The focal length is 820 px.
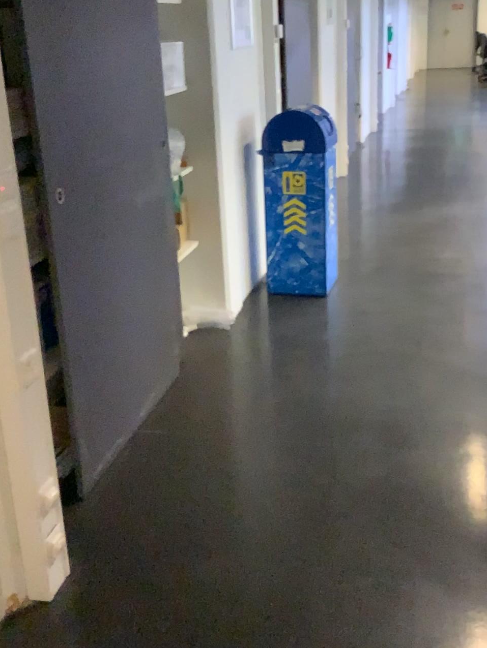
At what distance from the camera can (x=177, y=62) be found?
3.88 m

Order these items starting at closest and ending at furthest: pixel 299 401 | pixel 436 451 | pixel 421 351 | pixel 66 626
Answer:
pixel 66 626 → pixel 436 451 → pixel 299 401 → pixel 421 351

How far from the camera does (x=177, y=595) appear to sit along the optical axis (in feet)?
7.80

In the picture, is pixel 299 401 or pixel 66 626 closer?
pixel 66 626

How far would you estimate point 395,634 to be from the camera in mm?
2187

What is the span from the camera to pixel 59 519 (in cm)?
241

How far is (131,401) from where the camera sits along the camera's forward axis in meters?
3.25

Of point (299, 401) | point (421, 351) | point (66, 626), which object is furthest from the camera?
point (421, 351)

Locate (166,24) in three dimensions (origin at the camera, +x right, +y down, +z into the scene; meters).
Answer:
(-0.36, -1.40, 3.76)

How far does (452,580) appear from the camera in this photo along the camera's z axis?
2.37 meters

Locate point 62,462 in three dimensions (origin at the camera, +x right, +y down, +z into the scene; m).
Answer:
(-0.60, 0.46, 2.80)

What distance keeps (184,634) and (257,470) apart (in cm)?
83

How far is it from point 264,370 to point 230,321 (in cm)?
72

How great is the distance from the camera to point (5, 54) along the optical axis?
2.00 meters

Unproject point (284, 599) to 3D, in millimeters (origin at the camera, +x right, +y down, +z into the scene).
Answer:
(116, 771, 2341)

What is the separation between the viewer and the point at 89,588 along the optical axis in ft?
7.95

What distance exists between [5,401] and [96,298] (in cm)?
79

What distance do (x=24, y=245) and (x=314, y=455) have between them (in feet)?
4.62

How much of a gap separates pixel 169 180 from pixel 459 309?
175cm

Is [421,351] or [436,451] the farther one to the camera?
[421,351]

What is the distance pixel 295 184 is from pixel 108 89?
1.84 meters

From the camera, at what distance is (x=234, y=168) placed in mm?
4548
